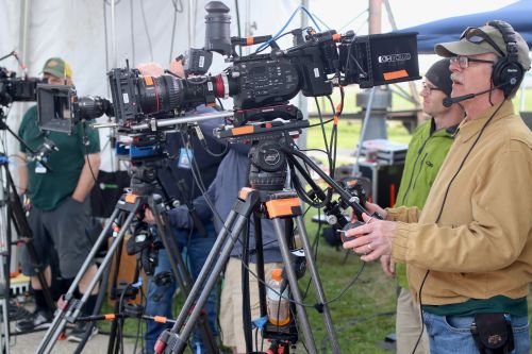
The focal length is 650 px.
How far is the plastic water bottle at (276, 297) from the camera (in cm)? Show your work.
Edges: (276, 268), (279, 326)
True size across the view ≈ 20.8 cm
Apparent size = √((279 - 276)² + (326 - 268)²) = 58 px
Distance from the camera = focal length · true size / apparent size = 650 · 20.8 / 58 = 233.1 cm
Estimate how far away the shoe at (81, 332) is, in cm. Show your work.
Edges: (66, 339), (97, 327)
True size across the view ≈ 24.1 cm
Apparent size = √((97 - 66)² + (339 - 327)²) = 33 px
Distance from the camera = focal length · true size / apparent size = 650 · 24.1 / 33 = 474.7 cm
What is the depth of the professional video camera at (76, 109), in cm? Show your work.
Edges: (37, 106), (113, 112)
True size across the view ≈ 38.1 cm
Apparent size = √((113 - 37)² + (112 - 106)²) = 76 px
Distance from the camera = focal length · true size / apparent size = 650 · 38.1 / 76 = 325.9 cm
